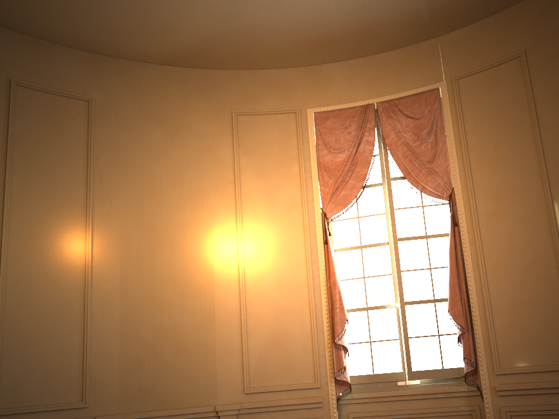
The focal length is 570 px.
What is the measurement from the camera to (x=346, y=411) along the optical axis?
5.34 metres

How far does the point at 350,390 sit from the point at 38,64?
13.5 ft

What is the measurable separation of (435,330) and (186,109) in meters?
3.27

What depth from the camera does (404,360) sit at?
5.25 metres

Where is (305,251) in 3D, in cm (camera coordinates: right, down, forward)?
(26, 41, 556)

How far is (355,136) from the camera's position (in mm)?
5789

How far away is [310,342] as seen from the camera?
17.4 feet

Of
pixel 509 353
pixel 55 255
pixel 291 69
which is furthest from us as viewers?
pixel 291 69

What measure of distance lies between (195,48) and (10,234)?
242cm

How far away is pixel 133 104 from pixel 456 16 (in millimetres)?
3219

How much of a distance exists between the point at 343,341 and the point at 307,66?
2.90 m

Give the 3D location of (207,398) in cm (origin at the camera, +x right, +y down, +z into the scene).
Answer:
(-65, 170, 513)

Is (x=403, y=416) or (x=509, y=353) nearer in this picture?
(x=509, y=353)

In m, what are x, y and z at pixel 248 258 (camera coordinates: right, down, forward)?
(-0.30, 0.48, 5.55)

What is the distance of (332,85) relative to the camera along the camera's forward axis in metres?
6.01

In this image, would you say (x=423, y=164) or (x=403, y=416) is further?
(x=423, y=164)

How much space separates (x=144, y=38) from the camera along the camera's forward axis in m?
5.54

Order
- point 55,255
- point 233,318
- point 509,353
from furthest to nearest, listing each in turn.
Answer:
point 233,318 > point 55,255 > point 509,353

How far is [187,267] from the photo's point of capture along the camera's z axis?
17.8 feet

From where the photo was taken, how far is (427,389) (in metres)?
5.09

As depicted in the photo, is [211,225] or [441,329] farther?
[211,225]

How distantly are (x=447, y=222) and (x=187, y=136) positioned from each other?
270 centimetres

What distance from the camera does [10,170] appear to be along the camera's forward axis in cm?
498
